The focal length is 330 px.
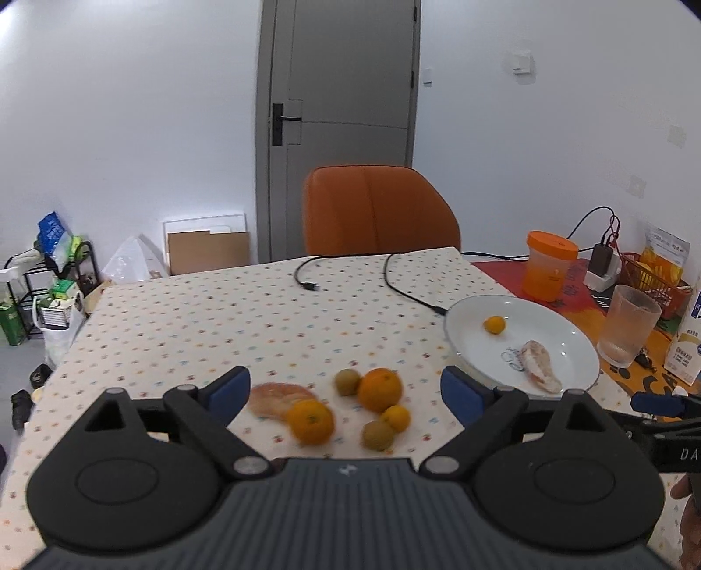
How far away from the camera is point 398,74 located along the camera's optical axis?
1534 mm

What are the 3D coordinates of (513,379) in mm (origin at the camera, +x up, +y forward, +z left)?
(-98, 328, -189)

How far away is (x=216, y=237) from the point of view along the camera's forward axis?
160.4cm

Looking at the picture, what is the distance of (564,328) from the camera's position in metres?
0.38

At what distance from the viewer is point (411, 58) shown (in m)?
1.50

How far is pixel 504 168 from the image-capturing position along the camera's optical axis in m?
1.11

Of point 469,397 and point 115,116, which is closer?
point 469,397

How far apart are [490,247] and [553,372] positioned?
1052 mm

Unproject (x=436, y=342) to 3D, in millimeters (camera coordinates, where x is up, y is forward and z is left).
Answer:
(-63, 401, -113)

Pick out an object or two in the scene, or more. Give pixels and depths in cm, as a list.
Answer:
- white plate (565, 336): 36.8 cm
- kumquat (397, 418): 26.5 cm
- table (219, 316): 42.5 cm
- pomelo segment (281, 397): 28.2 cm

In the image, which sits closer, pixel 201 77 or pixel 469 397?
pixel 469 397

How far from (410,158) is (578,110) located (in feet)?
3.81

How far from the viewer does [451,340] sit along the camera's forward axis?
1.115 feet

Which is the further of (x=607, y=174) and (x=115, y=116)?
(x=115, y=116)

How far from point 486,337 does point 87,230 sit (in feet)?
6.45

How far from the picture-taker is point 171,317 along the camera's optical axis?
413mm

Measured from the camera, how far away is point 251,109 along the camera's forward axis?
1.43 metres

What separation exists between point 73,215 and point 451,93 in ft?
6.96
